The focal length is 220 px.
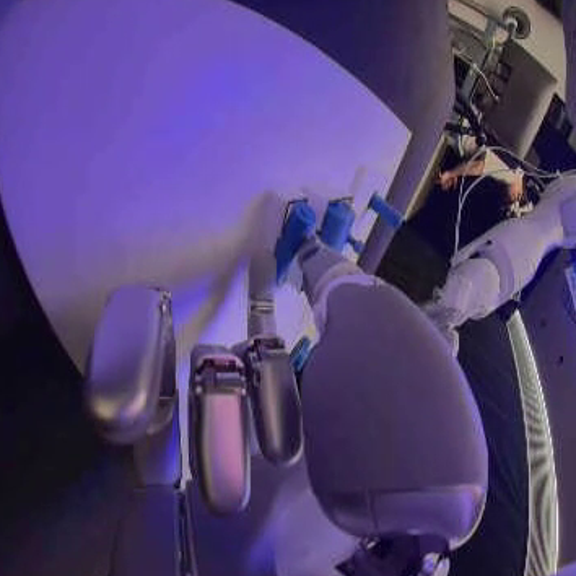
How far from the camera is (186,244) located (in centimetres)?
9.3

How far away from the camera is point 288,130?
0.11m

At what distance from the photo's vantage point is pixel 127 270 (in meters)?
0.07

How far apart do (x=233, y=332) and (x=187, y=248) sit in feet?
0.26

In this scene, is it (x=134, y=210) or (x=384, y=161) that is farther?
(x=384, y=161)

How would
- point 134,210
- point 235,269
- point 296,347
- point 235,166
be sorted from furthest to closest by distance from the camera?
1. point 296,347
2. point 235,269
3. point 235,166
4. point 134,210

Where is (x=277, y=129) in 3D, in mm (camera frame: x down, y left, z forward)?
(-64, 6, 101)

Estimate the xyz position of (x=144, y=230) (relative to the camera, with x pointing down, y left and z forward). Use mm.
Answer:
(-19, 54, 73)

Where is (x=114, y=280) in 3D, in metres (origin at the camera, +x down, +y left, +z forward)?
(-0.004, 0.067, 0.070)

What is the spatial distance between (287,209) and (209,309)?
0.07 metres

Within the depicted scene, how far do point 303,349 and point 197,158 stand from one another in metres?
0.30

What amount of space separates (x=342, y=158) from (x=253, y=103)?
0.10m

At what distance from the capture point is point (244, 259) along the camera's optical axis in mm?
133

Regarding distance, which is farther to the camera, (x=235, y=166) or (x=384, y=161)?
(x=384, y=161)

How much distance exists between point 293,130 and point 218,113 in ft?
0.15

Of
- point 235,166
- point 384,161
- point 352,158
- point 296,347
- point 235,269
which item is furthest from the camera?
point 296,347

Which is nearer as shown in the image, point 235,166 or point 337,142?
point 235,166

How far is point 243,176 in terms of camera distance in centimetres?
10.0

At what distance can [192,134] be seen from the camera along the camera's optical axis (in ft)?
0.23

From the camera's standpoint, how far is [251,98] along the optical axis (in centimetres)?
8.1

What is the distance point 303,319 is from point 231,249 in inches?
7.39

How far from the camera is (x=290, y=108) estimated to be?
0.10 metres

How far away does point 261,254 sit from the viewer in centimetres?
14.1
